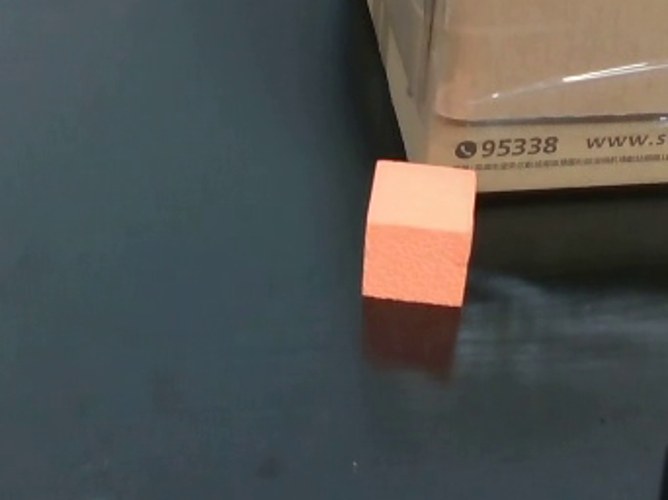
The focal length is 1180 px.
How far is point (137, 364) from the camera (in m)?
0.408
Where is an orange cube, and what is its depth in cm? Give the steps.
Location: (420, 229)
Endpoints: (411, 302), (427, 164)
Span in pixels = √((427 − 411)² + (302 − 164)²) = 139 px
Actual span ≈ 5.2 cm
Distance = focal length × actual span / span in pixels = 1180 × 5.2 / 139 = 44.1 cm
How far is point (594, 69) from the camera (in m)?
0.437
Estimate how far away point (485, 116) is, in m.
0.448
